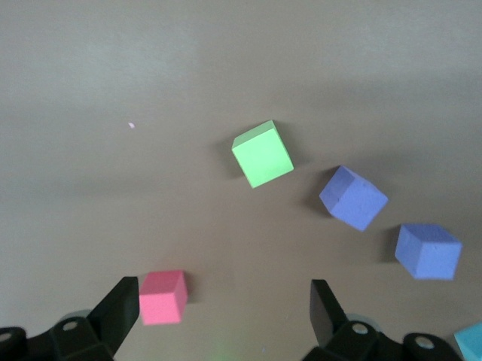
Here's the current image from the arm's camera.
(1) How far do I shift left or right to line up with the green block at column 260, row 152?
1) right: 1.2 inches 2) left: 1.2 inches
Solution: 1)
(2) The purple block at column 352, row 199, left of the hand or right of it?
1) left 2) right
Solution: 2)
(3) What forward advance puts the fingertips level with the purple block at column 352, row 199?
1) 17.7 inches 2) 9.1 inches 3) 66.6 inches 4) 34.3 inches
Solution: 2)
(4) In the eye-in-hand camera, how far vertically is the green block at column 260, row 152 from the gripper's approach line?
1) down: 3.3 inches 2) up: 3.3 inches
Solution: 2)
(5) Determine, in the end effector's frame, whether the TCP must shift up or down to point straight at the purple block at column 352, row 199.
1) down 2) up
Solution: 2)
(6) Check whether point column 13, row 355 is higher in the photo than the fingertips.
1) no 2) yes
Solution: 1)
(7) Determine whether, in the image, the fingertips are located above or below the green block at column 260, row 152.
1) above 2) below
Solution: 2)
